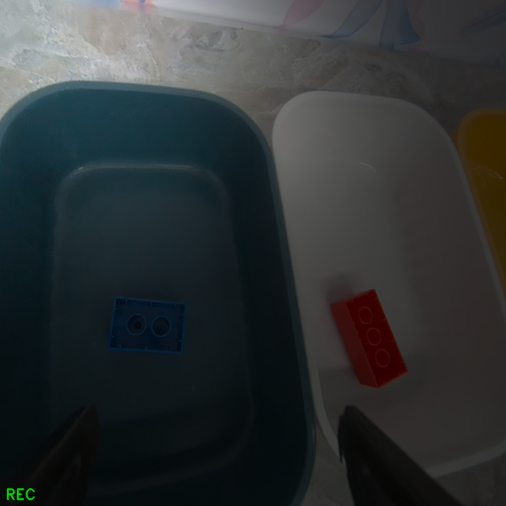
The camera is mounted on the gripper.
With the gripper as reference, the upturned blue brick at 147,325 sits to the left.
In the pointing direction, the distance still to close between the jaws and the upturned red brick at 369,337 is 115 mm.
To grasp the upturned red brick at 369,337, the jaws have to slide right.
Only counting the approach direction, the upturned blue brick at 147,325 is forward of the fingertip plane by 92 mm.
